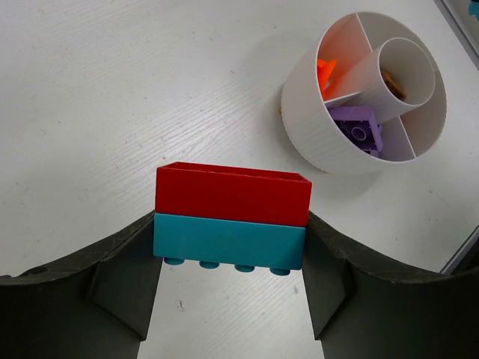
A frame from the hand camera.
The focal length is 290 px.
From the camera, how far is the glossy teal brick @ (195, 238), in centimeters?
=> It's 12.2cm away.
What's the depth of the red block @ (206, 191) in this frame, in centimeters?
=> 12.0cm, roughly.
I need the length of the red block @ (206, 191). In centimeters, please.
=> It's about 6.3cm long.
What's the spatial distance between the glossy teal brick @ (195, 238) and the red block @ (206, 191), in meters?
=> Around 0.021m.
